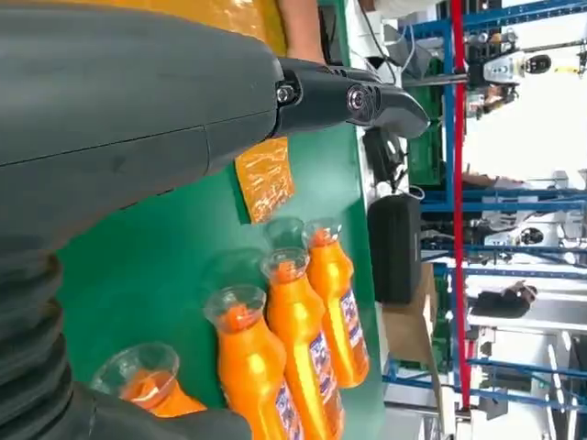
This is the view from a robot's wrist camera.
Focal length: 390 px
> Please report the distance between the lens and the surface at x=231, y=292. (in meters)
0.454 m
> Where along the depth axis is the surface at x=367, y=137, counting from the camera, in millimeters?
954 mm
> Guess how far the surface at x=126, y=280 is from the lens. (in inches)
13.7 in
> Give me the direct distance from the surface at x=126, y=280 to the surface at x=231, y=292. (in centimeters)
13.1 cm
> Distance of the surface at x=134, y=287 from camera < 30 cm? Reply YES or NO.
NO
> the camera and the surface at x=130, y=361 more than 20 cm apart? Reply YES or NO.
YES
